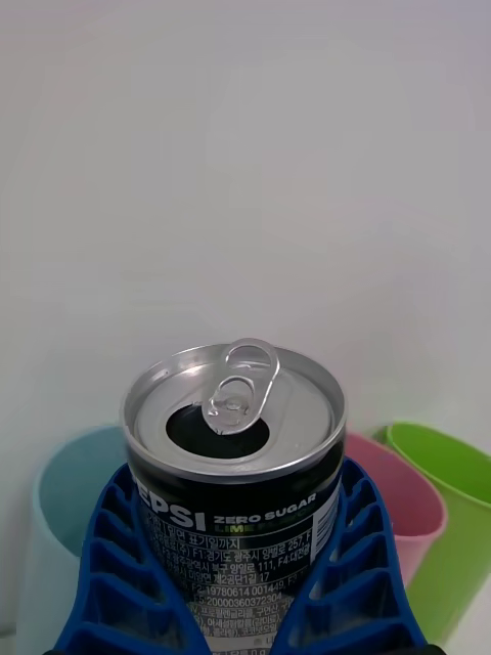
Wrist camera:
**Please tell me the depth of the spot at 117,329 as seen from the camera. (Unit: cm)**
31.4 cm, roughly.

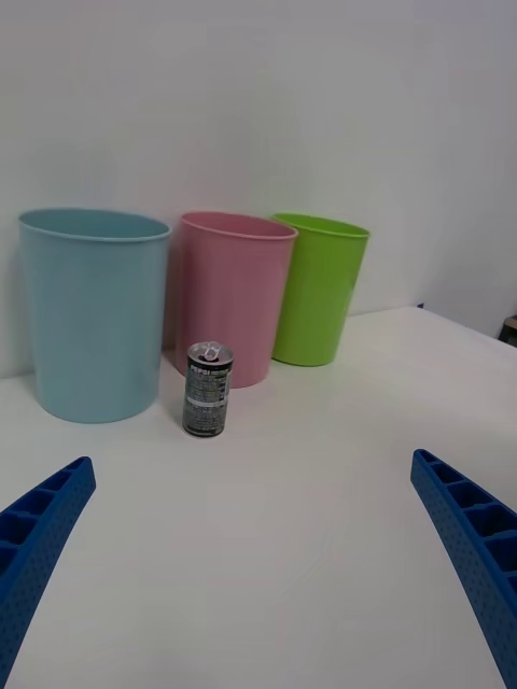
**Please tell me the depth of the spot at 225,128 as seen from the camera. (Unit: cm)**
59.5 cm, roughly.

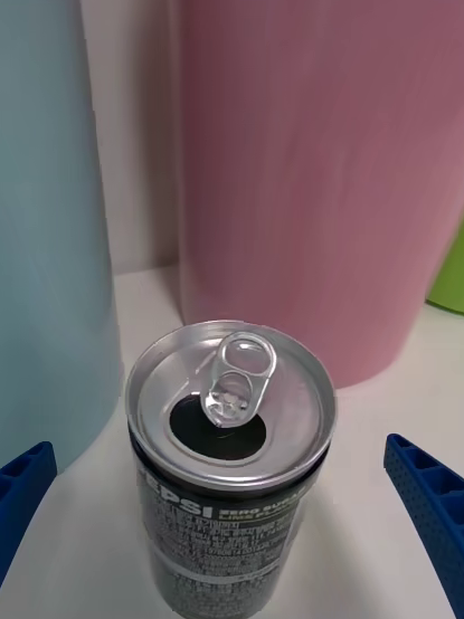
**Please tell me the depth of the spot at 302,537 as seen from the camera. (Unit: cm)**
17.8 cm, roughly.

